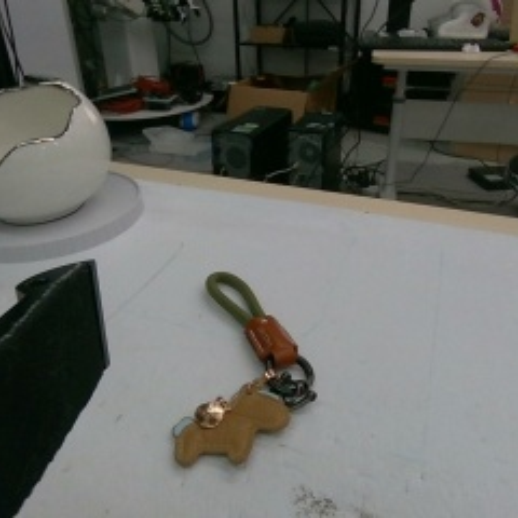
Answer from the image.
Q1. Next: the keychain at <216, 432> or the orange clip at <275, 346>, which is closer to the camera?
A1. keychain

